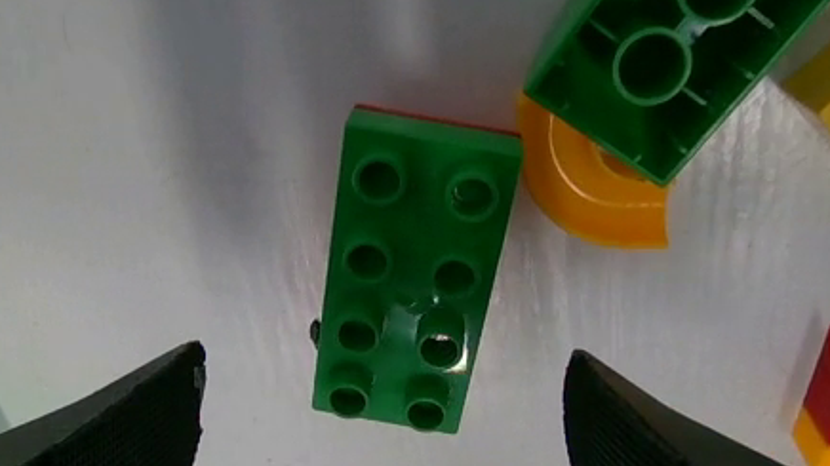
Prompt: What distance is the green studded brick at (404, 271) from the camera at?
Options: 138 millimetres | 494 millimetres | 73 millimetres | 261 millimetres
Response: 138 millimetres

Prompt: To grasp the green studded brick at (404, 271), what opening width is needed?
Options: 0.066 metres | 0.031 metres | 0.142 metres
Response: 0.031 metres

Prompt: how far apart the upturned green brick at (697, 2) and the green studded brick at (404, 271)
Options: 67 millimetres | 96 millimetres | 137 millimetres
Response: 67 millimetres

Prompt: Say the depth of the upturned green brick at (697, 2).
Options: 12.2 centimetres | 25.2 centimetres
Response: 12.2 centimetres

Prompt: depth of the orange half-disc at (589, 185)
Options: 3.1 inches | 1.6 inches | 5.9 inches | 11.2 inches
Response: 5.9 inches

